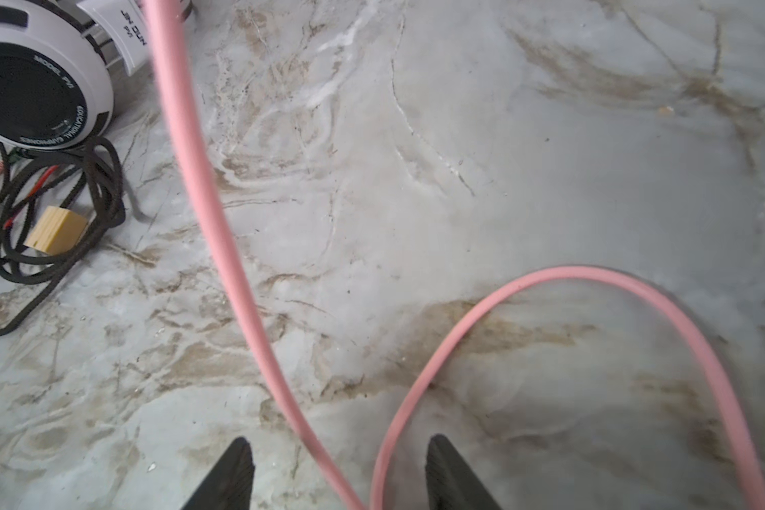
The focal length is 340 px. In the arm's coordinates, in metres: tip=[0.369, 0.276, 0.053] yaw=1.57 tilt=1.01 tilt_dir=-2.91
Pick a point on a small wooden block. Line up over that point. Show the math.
Small wooden block: pixel (61, 225)
Spot straight below the gripper: (369, 455)
Error right in the picture ≈ -0.201 m
Error up in the picture ≈ 0.129 m
Picture right, in the arm's axes = (cos(yaw), sin(yaw)) = (cos(1.57), sin(1.57)) = (0.001, 1.000)
Picture up, in the arm's axes = (-sin(yaw), cos(yaw)) = (-1.000, 0.001)
Move = error right * picture right + error up * picture up = -0.201 * (0.001, 1.000) + 0.129 * (-1.000, 0.001) = (-0.129, -0.201) m
Goal = tip + move = (0.369, 0.276) + (-0.129, -0.201) = (0.240, 0.075) m
Distance to move = sqrt((-0.129)^2 + (-0.201)^2) = 0.239 m
Lined up already (within 0.02 m)? 0.239 >= 0.02, so no
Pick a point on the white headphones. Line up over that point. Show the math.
White headphones: pixel (14, 54)
Spot straight below the gripper: (369, 455)
Error right in the picture ≈ -0.198 m
Error up in the picture ≈ 0.210 m
Picture right, in the arm's axes = (cos(yaw), sin(yaw)) = (cos(1.57), sin(1.57)) = (0.001, 1.000)
Picture up, in the arm's axes = (-sin(yaw), cos(yaw)) = (-1.000, 0.001)
Move = error right * picture right + error up * picture up = -0.198 * (0.001, 1.000) + 0.210 * (-1.000, 0.001) = (-0.210, -0.198) m
Goal = tip + move = (0.369, 0.276) + (-0.210, -0.198) = (0.159, 0.078) m
Distance to move = sqrt((-0.210)^2 + (-0.198)^2) = 0.289 m
Lined up already (within 0.02 m)? 0.289 >= 0.02, so no
